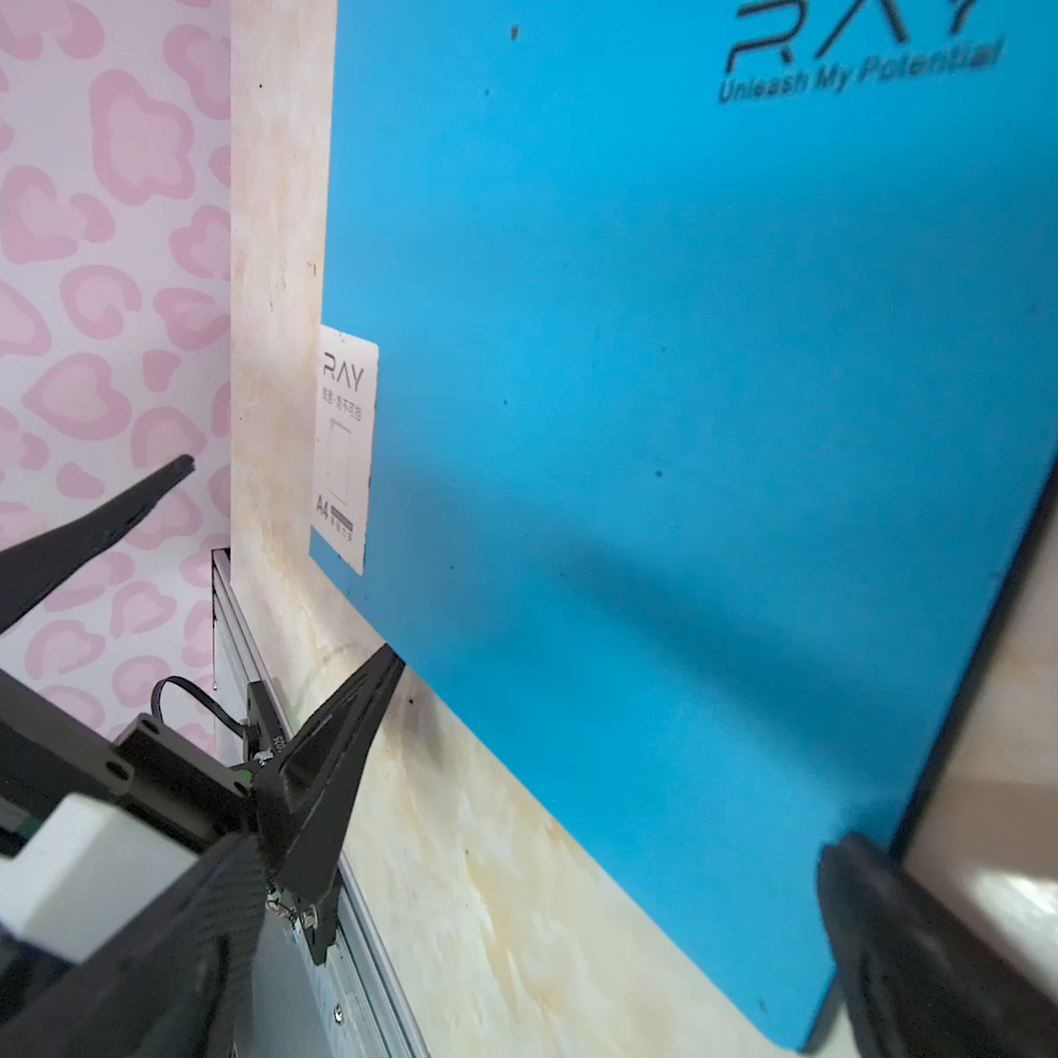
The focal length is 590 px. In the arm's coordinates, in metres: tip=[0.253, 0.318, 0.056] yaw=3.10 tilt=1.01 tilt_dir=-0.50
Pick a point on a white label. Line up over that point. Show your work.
White label: pixel (345, 402)
Going straight down, the gripper lands at: (699, 787)
Error right in the picture ≈ -0.168 m
Error up in the picture ≈ 0.087 m
Picture right, in the arm's axes = (cos(yaw), sin(yaw)) = (cos(3.10), sin(3.10)) = (-0.999, 0.042)
Picture up, in the arm's axes = (-sin(yaw), cos(yaw)) = (-0.042, -0.999)
Move = error right × picture right + error up × picture up = -0.168 × (-0.999, 0.042) + 0.087 × (-0.042, -0.999) = (0.164, -0.094) m
Goal = tip + move = (0.253, 0.318) + (0.164, -0.094) = (0.417, 0.224) m
Distance to move = √(0.164² + (-0.094)²) = 0.189 m
Lined up before moving (within 0.02 m)? 0.189 ≥ 0.02, so no
